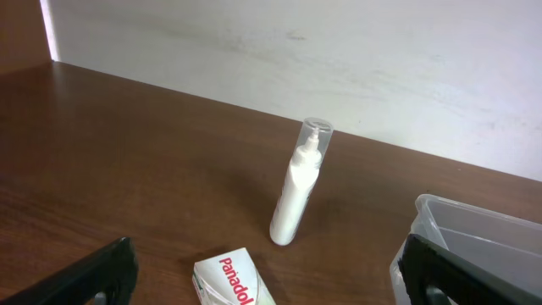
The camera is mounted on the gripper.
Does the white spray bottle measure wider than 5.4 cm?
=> no
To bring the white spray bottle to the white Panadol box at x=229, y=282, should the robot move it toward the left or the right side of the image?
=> left
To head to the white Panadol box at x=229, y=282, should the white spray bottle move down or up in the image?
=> down
